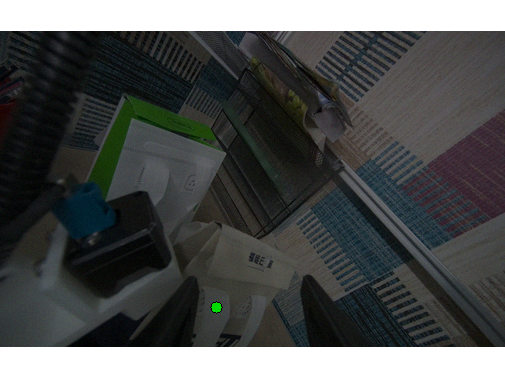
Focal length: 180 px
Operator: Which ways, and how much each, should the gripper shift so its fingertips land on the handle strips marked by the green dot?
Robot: left by 2.4 cm, down by 3.9 cm, forward by 1.4 cm
